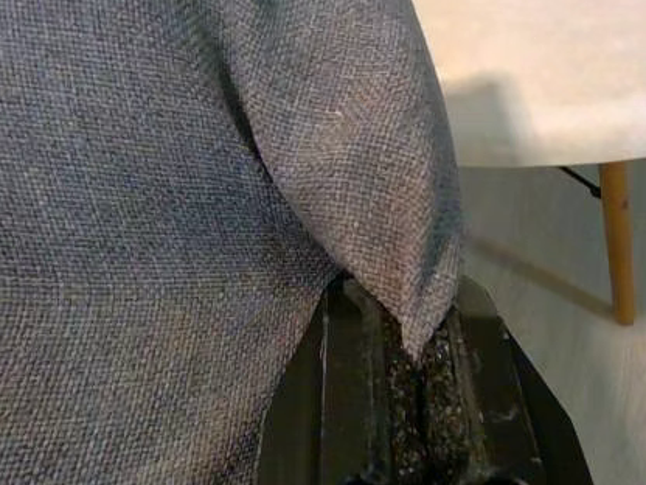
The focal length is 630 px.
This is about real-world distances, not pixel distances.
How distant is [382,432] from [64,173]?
56 millimetres

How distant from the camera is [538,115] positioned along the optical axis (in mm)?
485

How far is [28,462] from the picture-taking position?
79 mm

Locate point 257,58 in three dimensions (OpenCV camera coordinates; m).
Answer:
(-0.010, -0.029, 0.098)

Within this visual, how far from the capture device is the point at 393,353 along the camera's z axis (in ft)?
0.261

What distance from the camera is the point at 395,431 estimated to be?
0.071 m

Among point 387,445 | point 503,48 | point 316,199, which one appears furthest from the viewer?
point 503,48

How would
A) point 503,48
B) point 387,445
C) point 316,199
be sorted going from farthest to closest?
point 503,48, point 316,199, point 387,445

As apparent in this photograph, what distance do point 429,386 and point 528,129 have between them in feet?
1.467

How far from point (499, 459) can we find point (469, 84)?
1.618 ft

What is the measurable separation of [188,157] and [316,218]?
22 mm

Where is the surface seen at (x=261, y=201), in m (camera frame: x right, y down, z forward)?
(-0.010, -0.007, 0.101)

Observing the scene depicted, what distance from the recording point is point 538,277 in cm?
85.7

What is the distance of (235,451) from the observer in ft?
0.290

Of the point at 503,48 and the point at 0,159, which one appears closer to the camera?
the point at 0,159

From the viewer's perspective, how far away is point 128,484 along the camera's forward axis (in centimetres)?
8.2

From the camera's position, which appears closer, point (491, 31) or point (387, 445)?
point (387, 445)

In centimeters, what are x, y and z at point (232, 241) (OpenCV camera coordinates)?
(-1.4, 0.0, 9.9)

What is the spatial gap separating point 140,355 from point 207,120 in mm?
37

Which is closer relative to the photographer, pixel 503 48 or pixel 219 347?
pixel 219 347

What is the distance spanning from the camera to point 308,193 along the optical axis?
0.093 m

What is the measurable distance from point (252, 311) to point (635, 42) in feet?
1.671

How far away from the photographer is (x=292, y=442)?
69 millimetres
